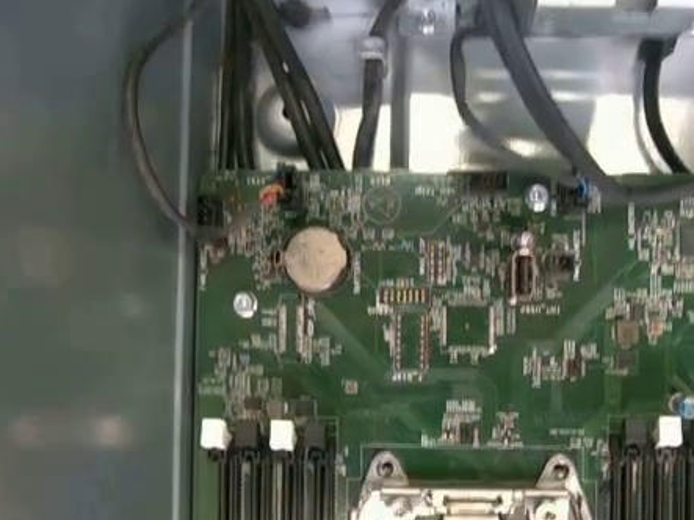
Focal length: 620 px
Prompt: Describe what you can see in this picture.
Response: A green circuit board with a round silver coin battery, small electronic components and slots sits in a metal case, with dark cables running across the top.

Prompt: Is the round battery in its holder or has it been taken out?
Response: The battery is seated in its holder.

Prompt: How far is it from the object located at column 472, row 501 over to the coin battery located at column 317, row 259? Roughly is fine. Answer in a sentence.
Response: I'd say 4in.

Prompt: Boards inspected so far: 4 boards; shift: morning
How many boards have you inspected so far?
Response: I have inspected 4 boards so far.

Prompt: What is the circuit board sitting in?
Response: An open metal case

